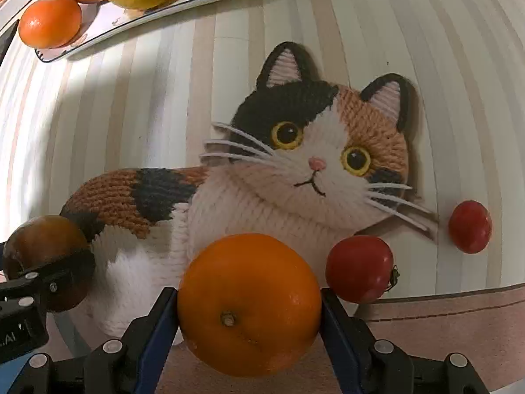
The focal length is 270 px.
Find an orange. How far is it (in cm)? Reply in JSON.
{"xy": [249, 302], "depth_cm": 9.3}
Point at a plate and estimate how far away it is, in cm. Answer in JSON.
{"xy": [103, 20], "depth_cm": 17.1}
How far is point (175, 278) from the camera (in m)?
0.153
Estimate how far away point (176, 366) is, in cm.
15.2
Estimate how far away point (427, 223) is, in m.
0.122
